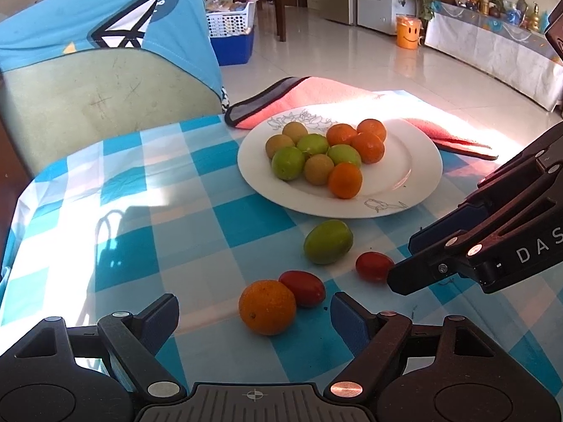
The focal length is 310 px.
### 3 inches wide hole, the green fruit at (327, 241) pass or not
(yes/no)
Yes.

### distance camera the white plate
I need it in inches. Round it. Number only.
11

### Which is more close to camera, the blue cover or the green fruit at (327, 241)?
green fruit

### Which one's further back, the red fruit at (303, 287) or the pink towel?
pink towel

